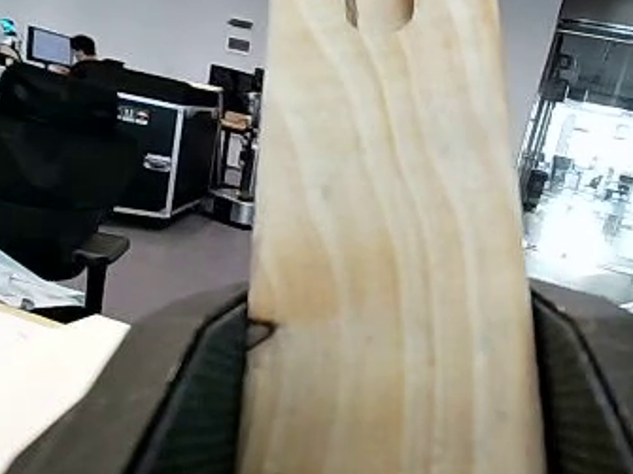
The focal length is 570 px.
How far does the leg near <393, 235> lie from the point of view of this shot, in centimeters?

8.2 centimeters

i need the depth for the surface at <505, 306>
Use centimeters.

7.6 centimeters

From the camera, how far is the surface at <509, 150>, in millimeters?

86 millimeters

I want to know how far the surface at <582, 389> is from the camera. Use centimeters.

6.1 centimeters

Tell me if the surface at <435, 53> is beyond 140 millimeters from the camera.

no

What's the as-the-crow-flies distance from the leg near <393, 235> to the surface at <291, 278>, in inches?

0.6 inches

